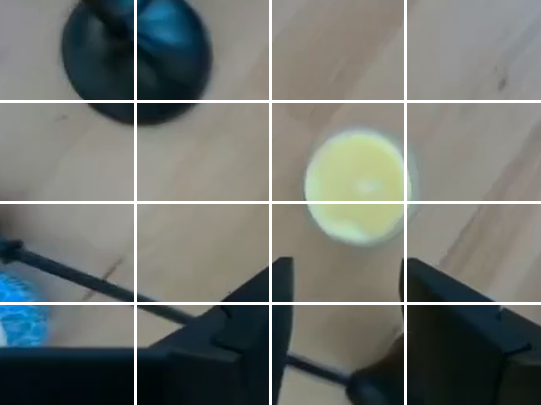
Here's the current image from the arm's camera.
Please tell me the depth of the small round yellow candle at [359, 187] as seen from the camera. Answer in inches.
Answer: 6.4 in
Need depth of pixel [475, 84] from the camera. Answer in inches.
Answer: 7.9 in
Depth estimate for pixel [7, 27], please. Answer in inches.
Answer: 7.7 in
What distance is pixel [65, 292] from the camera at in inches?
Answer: 7.7 in
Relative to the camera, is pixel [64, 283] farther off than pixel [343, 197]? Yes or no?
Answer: yes
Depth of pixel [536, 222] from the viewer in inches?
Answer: 8.0 in
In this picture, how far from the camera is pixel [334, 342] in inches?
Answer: 7.9 in
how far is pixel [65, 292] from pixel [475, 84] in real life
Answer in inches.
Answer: 9.3 in
